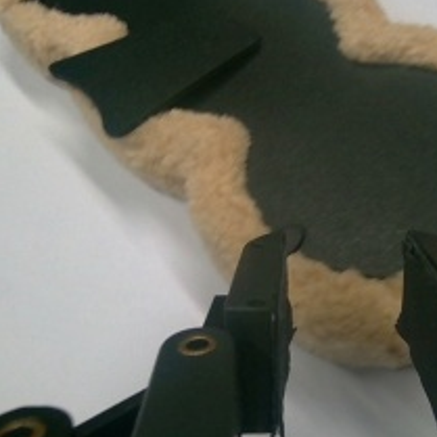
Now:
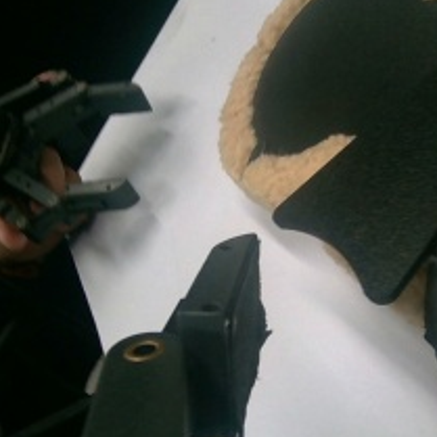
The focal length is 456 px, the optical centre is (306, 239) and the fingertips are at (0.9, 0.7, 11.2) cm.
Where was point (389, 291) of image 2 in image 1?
[121, 130]
